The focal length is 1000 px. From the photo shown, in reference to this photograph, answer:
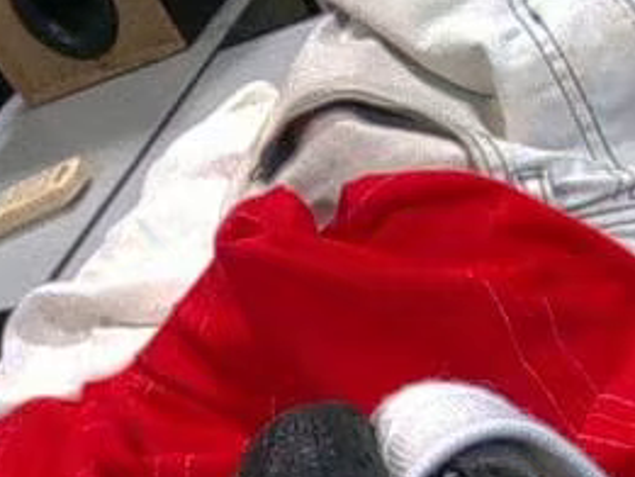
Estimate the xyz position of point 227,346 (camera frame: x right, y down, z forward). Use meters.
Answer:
(-0.034, 0.041, 0.375)

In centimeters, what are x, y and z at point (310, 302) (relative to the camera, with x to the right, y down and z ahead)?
(-0.2, 2.2, 32.4)

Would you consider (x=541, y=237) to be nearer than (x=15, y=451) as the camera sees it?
Yes

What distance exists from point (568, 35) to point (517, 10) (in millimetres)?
27

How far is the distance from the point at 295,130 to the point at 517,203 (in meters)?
0.118

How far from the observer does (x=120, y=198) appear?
2.317 feet

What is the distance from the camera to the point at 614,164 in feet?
1.254

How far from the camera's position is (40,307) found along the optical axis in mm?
575

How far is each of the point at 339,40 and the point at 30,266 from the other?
0.333 meters

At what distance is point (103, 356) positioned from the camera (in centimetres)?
51.8

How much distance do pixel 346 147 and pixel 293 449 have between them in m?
0.319

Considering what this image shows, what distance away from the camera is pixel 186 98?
0.808m

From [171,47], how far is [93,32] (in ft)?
0.247

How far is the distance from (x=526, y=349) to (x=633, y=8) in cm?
14.7

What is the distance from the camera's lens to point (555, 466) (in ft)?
0.264

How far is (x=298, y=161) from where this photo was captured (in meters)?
0.414

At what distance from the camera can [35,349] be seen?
0.558 m

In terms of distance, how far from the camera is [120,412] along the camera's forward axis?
1.394 ft

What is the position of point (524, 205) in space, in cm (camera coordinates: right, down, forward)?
(6.9, -1.0, 33.9)
